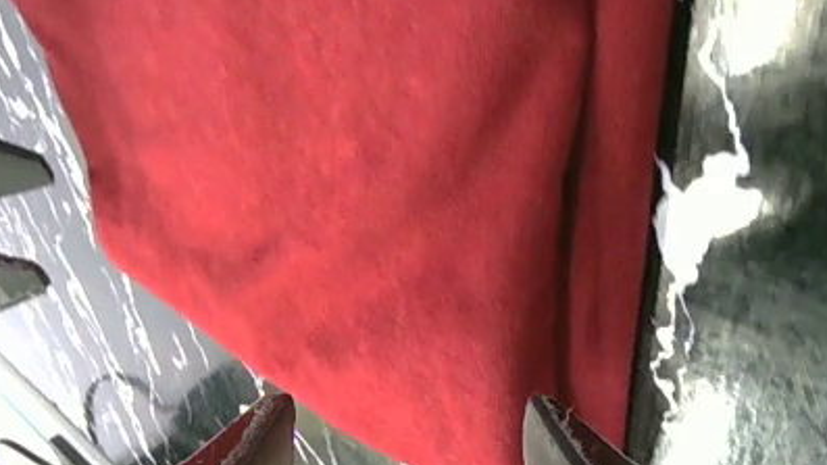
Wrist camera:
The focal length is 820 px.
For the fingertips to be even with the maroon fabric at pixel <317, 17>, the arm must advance 6.5 centimeters.
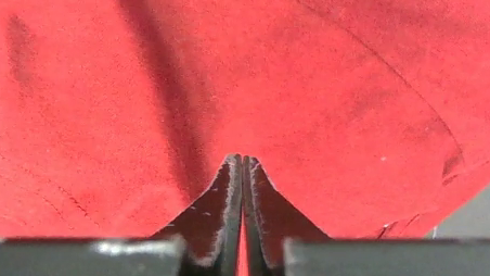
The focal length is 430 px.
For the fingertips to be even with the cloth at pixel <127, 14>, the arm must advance 4.0 centimeters.
